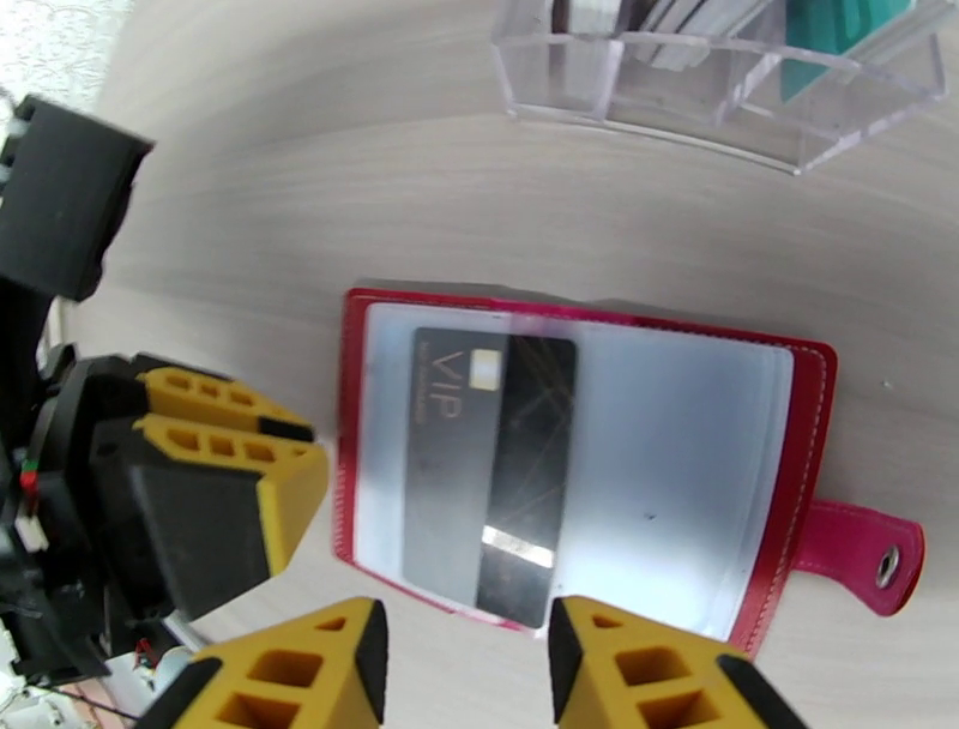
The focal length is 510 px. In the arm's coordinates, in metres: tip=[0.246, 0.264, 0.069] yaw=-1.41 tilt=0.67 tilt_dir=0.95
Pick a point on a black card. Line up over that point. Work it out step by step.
Black card: at (492, 468)
Going straight down, the gripper lands at: (573, 542)
Error right in the image ≈ -0.026 m
Error up in the image ≈ 0.019 m
Image right, in the arm's axes = (cos(yaw), sin(yaw)) = (cos(-1.41), sin(-1.41)) = (0.160, -0.987)
Image up, in the arm's axes = (-sin(yaw), cos(yaw)) = (0.987, 0.160)
Move = error right × image right + error up × image up = -0.026 × (0.160, -0.987) + 0.019 × (0.987, 0.160) = (0.015, 0.029) m
Target = tip + move = (0.246, 0.264) + (0.015, 0.029) = (0.261, 0.293) m
Length of the move = √(0.015² + 0.029²) = 0.033 m
Already lined up (within 0.02 m)? 0.033 ≥ 0.02, so no
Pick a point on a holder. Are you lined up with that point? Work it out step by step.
Holder: at (682, 481)
Going straight down, the gripper lands at: (573, 542)
Error right in the image ≈ 0.030 m
Error up in the image ≈ 0.020 m
Image right, in the arm's axes = (cos(yaw), sin(yaw)) = (cos(-1.41), sin(-1.41)) = (0.160, -0.987)
Image up, in the arm's axes = (-sin(yaw), cos(yaw)) = (0.987, 0.160)
Move = error right × image right + error up × image up = 0.030 × (0.160, -0.987) + 0.020 × (0.987, 0.160) = (0.025, -0.026) m
Target = tip + move = (0.246, 0.264) + (0.025, -0.026) = (0.271, 0.238) m
Length of the move = √(0.025² + (-0.026)²) = 0.036 m
Lined up (within 0.02 m)? 0.036 ≥ 0.02, so no
